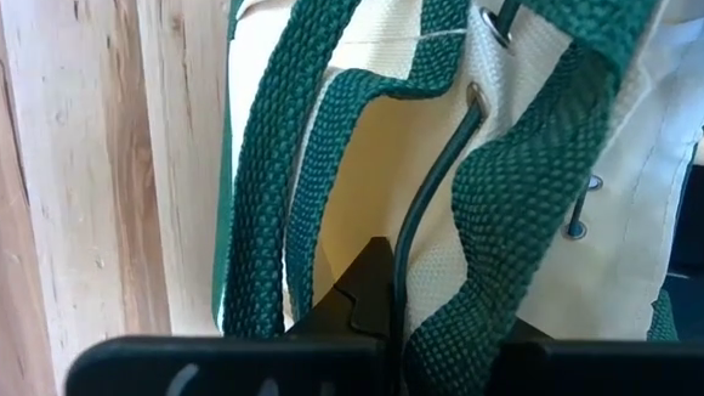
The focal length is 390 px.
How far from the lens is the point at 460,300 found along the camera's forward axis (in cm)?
6.9

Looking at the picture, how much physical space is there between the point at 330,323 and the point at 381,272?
0.073 ft

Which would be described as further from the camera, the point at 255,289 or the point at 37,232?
the point at 37,232

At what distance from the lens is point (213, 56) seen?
185 millimetres

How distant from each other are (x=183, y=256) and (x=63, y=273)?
0.046m

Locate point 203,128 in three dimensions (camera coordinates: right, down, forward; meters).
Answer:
(-0.070, -0.033, 0.184)

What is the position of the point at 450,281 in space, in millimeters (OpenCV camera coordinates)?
(19, 16, 75)

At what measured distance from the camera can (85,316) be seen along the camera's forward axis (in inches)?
6.33

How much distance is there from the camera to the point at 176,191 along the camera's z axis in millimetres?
179

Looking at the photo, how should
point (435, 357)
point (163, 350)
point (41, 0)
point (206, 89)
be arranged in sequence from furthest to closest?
point (206, 89) > point (41, 0) > point (435, 357) > point (163, 350)

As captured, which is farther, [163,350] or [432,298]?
[432,298]

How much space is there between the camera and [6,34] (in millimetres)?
141

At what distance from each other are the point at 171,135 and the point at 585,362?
0.180 m

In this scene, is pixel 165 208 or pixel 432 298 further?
pixel 165 208

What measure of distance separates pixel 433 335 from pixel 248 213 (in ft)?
0.140

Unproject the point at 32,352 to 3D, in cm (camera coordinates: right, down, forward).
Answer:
(-12.4, 6.0, 15.1)

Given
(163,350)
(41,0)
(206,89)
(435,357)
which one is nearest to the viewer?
(163,350)

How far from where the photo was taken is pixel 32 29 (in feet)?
0.477

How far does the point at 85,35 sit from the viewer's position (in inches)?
6.10

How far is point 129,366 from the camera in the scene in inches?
1.38

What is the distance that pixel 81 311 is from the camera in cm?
16.0

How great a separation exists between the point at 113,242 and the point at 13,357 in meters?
0.053
